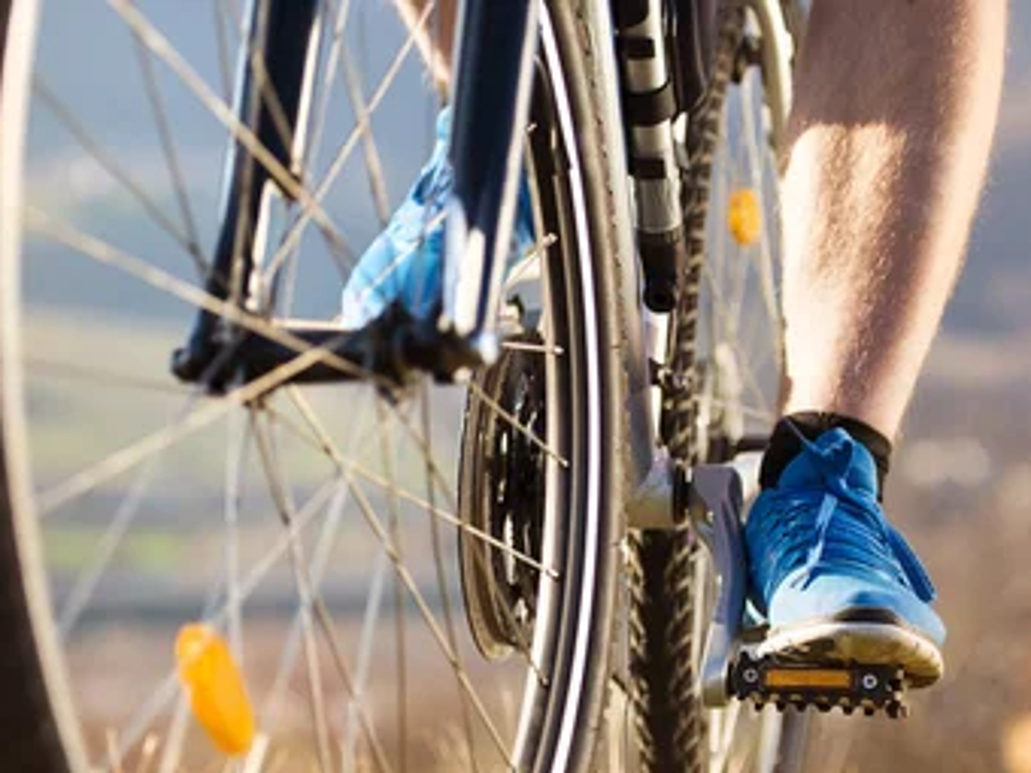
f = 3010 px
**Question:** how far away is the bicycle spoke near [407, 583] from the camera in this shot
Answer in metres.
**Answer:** It's roughly 1.434 metres from the lens.

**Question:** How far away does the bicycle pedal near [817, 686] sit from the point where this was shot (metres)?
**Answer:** It's roughly 1.580 metres from the lens.

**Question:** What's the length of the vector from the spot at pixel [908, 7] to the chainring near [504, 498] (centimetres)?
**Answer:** Somewhere around 38.4 centimetres.

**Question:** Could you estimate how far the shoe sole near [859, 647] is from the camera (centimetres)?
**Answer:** Roughly 155.7 centimetres.

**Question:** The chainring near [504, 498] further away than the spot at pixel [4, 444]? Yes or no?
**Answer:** Yes.

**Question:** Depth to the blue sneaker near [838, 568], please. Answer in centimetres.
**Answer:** The camera is 159.0 centimetres from the blue sneaker near [838, 568].

